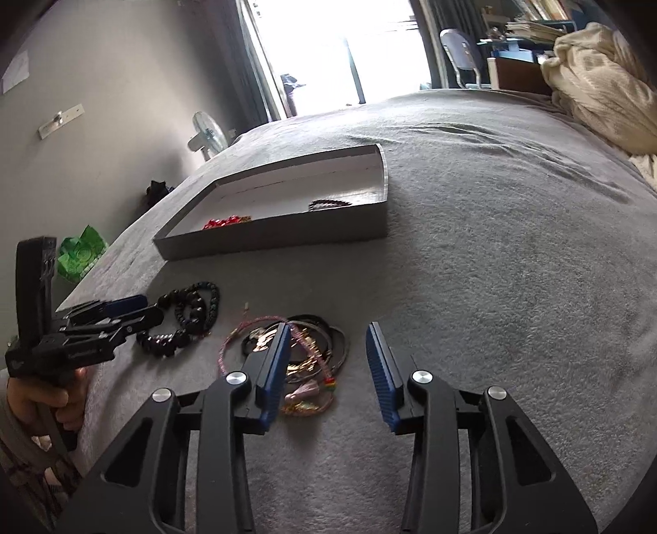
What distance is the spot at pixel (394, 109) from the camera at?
Estimated at 27.1 inches.

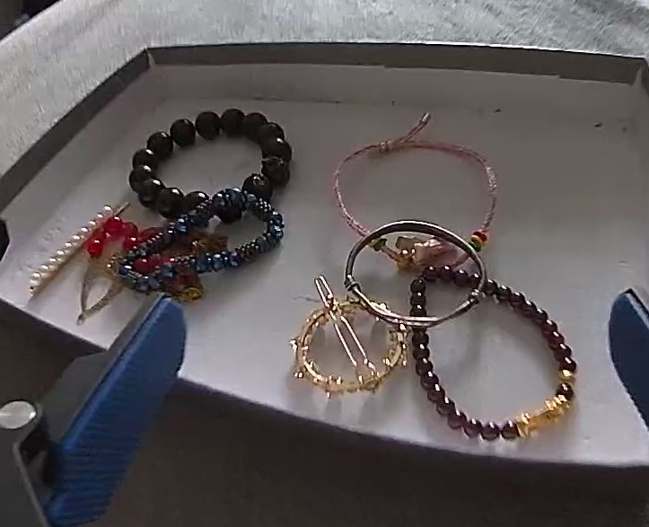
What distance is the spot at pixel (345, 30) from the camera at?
Estimated at 13.7 inches.

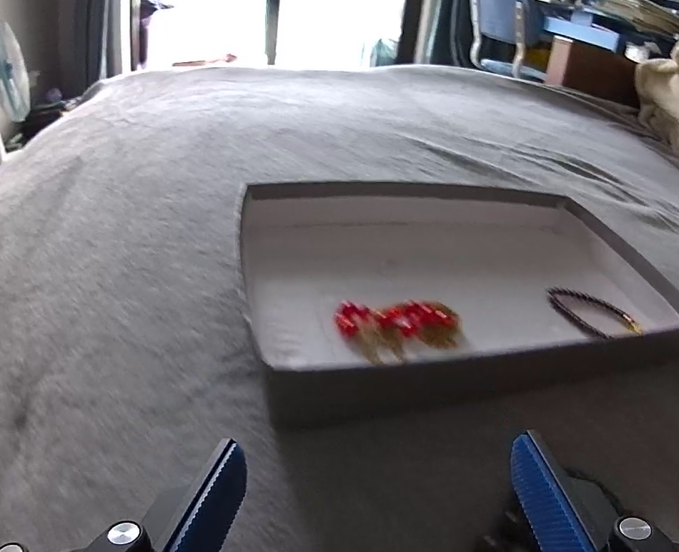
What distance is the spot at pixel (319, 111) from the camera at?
Estimated at 24.8 inches.

